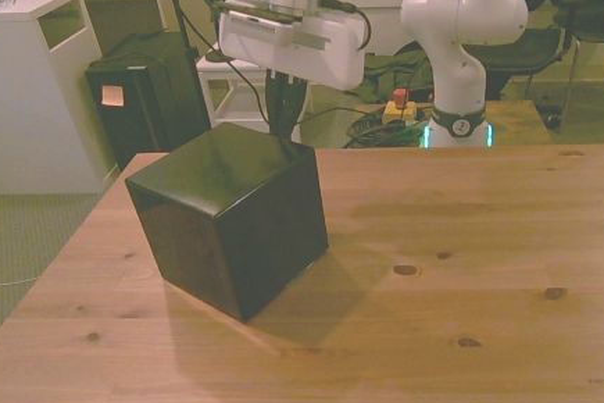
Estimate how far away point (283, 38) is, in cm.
64.8
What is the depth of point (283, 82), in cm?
67.3
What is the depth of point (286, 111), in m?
0.683
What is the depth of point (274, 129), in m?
0.701
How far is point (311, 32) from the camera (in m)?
0.629
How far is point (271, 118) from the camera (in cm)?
69.8
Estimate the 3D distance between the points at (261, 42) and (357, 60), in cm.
12.9
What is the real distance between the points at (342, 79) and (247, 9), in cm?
15.0
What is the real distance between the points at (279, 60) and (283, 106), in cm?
5.7
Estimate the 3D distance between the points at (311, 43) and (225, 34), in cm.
13.0
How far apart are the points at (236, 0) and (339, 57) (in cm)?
15.3
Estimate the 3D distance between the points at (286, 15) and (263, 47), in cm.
6.0
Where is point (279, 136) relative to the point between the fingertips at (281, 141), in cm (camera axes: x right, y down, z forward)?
0.1, -0.4, -1.5
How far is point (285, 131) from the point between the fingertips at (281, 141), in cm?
2.3
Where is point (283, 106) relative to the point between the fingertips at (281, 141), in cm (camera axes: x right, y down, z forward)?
0.9, -4.1, -3.2
